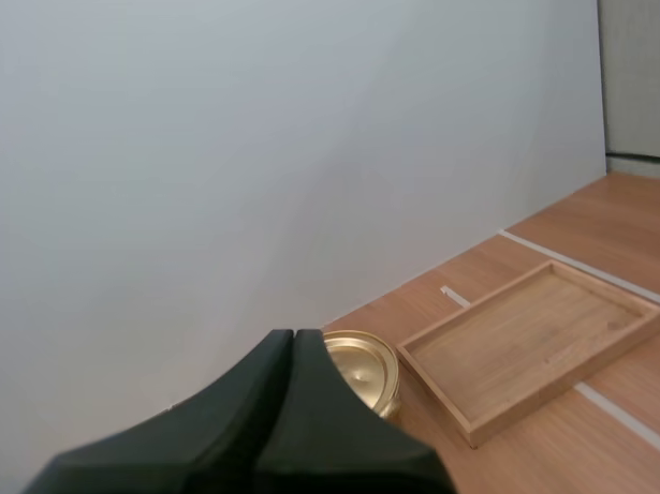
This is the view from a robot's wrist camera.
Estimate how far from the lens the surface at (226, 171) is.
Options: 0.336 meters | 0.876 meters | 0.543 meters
0.543 meters
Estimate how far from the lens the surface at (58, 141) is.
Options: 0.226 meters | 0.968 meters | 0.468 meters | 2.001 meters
0.468 meters
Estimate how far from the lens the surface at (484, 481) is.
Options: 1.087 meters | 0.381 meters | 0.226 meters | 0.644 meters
0.381 meters
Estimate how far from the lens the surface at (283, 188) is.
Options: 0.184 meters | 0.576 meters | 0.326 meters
0.576 meters
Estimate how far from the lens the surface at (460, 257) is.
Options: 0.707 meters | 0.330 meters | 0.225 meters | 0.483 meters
0.707 meters
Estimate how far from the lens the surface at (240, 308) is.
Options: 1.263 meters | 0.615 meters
0.615 meters
